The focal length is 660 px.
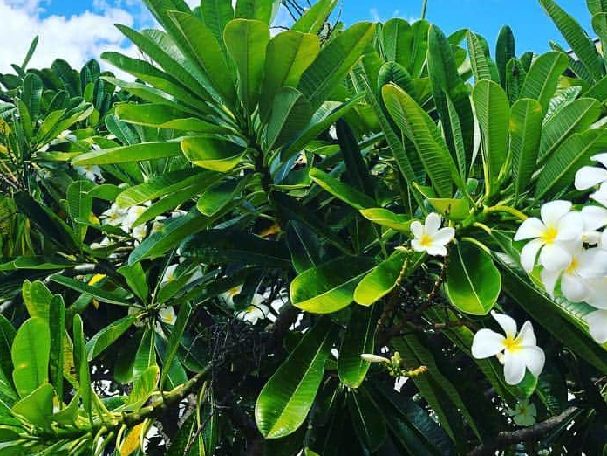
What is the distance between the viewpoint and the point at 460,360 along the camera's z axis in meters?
1.71

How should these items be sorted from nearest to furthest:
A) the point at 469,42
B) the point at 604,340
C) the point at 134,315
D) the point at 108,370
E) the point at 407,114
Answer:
1. the point at 604,340
2. the point at 407,114
3. the point at 469,42
4. the point at 134,315
5. the point at 108,370

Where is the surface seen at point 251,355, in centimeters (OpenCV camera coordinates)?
(-12, 29, 149)

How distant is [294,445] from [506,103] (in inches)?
27.0

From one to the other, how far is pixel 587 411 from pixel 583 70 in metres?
0.94

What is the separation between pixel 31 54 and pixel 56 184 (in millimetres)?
1015

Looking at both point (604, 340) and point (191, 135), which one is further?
point (191, 135)

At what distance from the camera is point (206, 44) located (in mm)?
973

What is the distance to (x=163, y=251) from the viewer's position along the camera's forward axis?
1153 millimetres

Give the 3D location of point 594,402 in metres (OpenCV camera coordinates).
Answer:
(0.70, 0.42, 1.65)

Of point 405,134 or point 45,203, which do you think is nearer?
point 405,134

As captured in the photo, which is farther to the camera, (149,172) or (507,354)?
(149,172)

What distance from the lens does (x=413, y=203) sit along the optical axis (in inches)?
43.7

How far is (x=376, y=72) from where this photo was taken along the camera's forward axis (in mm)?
1261

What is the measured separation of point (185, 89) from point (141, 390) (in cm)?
50

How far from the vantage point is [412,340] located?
130 centimetres

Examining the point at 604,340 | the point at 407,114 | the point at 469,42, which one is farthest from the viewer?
the point at 469,42

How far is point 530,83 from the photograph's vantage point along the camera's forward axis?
105 centimetres

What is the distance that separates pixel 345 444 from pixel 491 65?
0.79 metres

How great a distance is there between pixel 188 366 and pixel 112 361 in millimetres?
504

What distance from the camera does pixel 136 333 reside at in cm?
150

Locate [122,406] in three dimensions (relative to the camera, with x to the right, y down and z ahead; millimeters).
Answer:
(-309, 304, 1098)

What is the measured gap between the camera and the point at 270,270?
4.82 ft
